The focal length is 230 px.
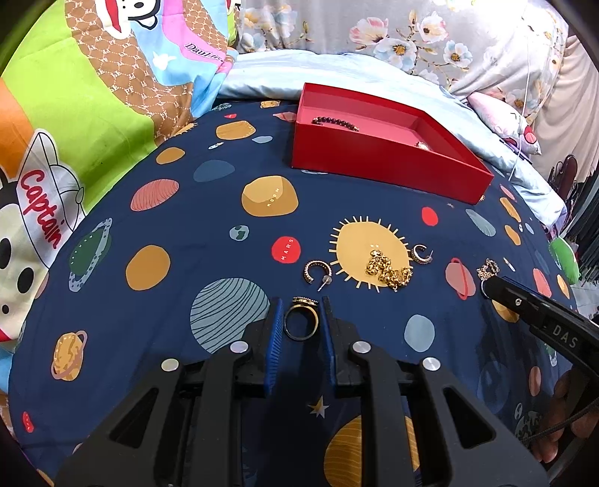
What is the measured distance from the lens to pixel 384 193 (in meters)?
0.208

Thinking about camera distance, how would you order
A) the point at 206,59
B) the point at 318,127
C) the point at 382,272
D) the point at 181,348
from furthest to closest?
1. the point at 206,59
2. the point at 318,127
3. the point at 382,272
4. the point at 181,348

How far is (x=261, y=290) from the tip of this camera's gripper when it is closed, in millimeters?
24

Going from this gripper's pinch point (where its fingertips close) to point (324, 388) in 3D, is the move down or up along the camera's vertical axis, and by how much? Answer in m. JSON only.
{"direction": "down", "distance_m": 0.039}

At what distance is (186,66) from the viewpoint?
30.3cm

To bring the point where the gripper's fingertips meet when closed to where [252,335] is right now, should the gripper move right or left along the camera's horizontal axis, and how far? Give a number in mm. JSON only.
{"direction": "left", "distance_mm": 19}

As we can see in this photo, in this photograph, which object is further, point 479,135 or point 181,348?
point 479,135

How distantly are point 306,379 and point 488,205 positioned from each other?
1.061 feet

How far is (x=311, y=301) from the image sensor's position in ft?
0.426

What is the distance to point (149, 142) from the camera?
0.236 metres

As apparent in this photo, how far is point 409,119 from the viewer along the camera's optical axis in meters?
0.365

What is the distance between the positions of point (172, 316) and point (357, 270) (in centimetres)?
12.0

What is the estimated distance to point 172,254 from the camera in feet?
0.455

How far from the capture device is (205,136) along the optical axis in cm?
26.1

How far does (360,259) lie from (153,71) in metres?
0.452

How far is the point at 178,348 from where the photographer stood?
4.00 inches

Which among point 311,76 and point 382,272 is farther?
point 311,76

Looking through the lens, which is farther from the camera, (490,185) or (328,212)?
(490,185)

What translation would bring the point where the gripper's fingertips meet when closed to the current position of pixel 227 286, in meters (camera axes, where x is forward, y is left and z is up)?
(0.000, 0.043, 0.010)

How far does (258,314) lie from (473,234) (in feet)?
0.718

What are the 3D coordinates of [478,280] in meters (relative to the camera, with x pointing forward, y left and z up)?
(0.157, -0.158, -0.032)

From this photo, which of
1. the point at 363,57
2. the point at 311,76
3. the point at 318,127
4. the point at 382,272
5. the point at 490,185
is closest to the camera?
the point at 382,272

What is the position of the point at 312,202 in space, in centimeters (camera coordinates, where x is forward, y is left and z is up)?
(18.9, -1.0, 3.4)

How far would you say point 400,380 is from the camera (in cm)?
6.1

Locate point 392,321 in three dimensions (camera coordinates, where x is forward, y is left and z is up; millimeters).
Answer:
(128, -57, -48)

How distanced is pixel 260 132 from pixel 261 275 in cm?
21.5

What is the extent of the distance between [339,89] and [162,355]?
0.437 m
